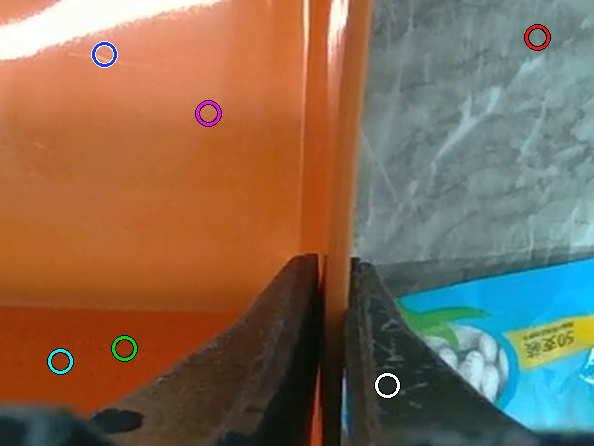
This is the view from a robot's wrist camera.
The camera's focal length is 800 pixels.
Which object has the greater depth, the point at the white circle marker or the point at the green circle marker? Farther: the point at the green circle marker
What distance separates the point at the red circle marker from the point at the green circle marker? roughly 15.1cm
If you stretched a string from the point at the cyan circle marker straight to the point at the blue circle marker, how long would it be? Straight line: 8.8cm.
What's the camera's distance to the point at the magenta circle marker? The depth is 23.0cm.
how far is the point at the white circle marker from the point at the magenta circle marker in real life Roughly 15.5cm.
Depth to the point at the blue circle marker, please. It's 22.5cm away.
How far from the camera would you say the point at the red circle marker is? Depth: 22.6cm.
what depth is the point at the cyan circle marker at 23.5cm from the camera.
